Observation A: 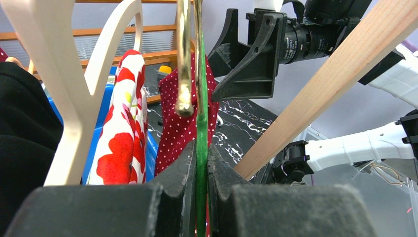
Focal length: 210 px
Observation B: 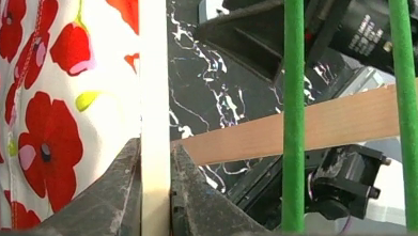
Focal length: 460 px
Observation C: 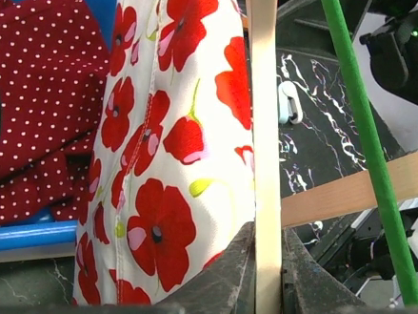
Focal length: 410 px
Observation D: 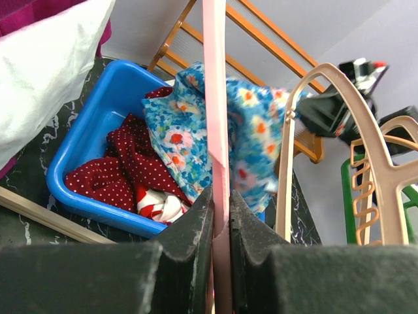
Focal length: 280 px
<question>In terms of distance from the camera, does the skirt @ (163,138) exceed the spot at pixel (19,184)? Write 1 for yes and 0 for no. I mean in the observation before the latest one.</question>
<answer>0</answer>
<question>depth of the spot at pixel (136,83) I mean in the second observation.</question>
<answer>20.3cm</answer>
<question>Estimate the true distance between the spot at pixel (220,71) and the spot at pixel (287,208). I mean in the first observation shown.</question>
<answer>32.0cm</answer>
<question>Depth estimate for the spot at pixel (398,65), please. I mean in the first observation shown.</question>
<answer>30.0cm</answer>
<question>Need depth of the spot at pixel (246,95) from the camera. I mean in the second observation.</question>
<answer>68.3cm</answer>
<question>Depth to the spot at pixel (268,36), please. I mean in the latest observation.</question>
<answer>64.2cm</answer>
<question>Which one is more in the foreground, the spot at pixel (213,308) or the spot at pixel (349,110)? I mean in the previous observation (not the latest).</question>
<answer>The spot at pixel (213,308)</answer>
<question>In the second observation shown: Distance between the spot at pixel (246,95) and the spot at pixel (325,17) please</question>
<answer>34.0cm</answer>
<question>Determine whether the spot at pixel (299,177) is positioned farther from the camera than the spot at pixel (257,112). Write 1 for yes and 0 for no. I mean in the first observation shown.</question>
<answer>0</answer>
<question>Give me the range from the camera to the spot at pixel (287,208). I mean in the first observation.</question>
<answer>3.1cm</answer>
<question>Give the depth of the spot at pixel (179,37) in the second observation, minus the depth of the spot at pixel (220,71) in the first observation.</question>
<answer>29.9cm</answer>
